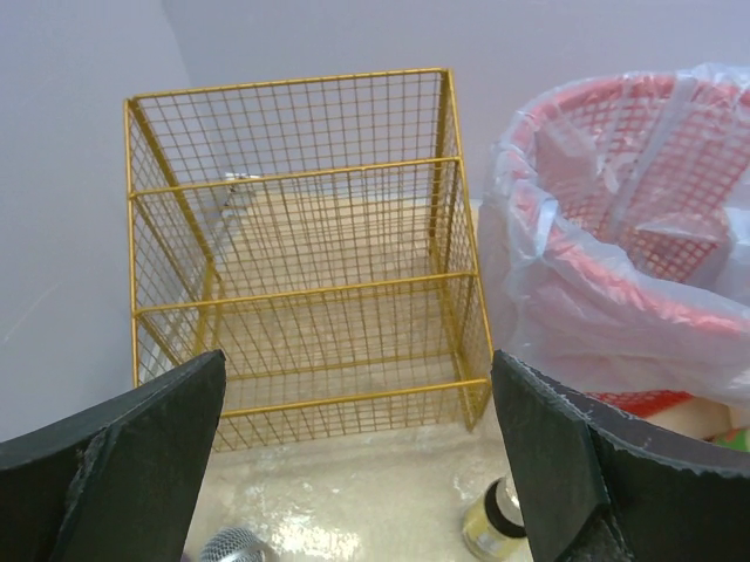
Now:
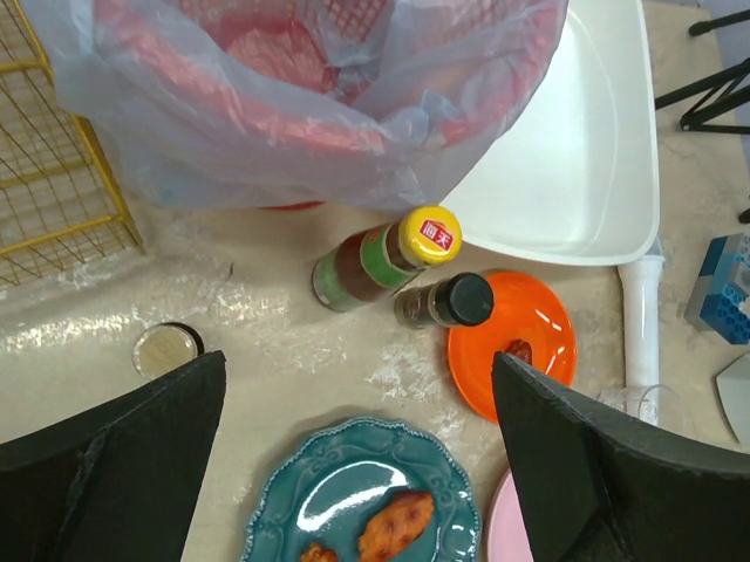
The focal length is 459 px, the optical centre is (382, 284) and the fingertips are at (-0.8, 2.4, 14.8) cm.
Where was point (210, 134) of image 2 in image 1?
[609, 310]
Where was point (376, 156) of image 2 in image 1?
out of view
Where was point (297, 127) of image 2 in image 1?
[685, 308]
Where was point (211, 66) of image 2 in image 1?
[617, 264]
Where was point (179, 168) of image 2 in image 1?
[556, 344]
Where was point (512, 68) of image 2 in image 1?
out of view
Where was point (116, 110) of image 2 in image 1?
[532, 295]
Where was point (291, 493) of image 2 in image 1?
out of view
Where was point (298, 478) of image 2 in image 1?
out of view
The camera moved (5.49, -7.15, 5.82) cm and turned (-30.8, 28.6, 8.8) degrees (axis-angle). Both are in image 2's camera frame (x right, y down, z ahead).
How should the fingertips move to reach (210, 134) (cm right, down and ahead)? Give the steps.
In image 1: (609, 310)
Lens distortion: small
Corrected for the turn = (609, 310) rotated by (30.8, -28.6, -8.8) degrees = (353, 32)
Shift in x = 353 − 210 = 143 px
Pixels from centre = 353 − 382 = -29 px
Depth = (focal length × move right − pixels from centre × move ahead) / shift = (459 × 5.49 − (-29) × 5.82) / 143 = (2519.91 − (-168.78)) / 143 = 2688.69 / 143 = 18.8 cm
Right of the camera = (x − centre x) × depth / focal length = (210 − 382) × 18.8 / 459 = -7.0 cm
Down from the camera = (y − centre y) × depth / focal length = (134 − 284) × 18.8 / 459 = -6.1 cm
Offset = (right, down, depth) − fingertips = (-7.0, -6.1, 18.8) − (-0.8, 2.4, 14.8) = (-6.2, -8.5, 4.0) cm
Between the fingers? no
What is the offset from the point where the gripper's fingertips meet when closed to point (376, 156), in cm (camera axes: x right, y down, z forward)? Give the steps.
In image 1: out of view, so can't triangulate
Depth by eye ≈ 19.8 cm
Right of the camera = (x − centre x) × depth / focal length = (376 − 382) × 19.8 / 459 = -0.3 cm
Down from the camera = (y − centre y) × depth / focal length = (156 − 284) × 19.8 / 459 = -5.5 cm
Offset = (right, down, depth) − fingertips = (-0.3, -5.5, 19.8) − (-0.8, 2.4, 14.8) = (0.5, -7.9, 5.0) cm
Between the fingers? no
